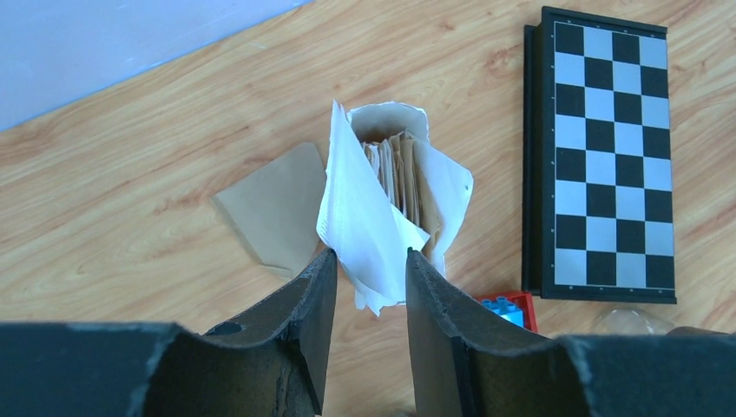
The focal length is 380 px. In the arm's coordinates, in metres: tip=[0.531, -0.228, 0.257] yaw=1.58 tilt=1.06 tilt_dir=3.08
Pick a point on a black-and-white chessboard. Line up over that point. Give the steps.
Black-and-white chessboard: pixel (599, 229)
Spot straight below the gripper: (342, 266)
Offset right in the image ≈ 0.266 m
Offset up in the image ≈ 0.041 m
Image right, in the arm's axes = (cos(yaw), sin(yaw)) = (cos(1.58), sin(1.58)) = (-0.009, 1.000)
Image up, in the arm's axes = (-sin(yaw), cos(yaw)) = (-1.000, -0.009)
Move = offset right * image right + offset up * image up = 0.266 * (-0.009, 1.000) + 0.041 * (-1.000, -0.009) = (-0.043, 0.266) m
New position = tip + move = (0.531, -0.228) + (-0.043, 0.266) = (0.488, 0.038) m
Length of the move = sqrt((-0.043)^2 + 0.266^2) = 0.269 m
Already lined up (within 0.02 m)? 0.269 >= 0.02, so no
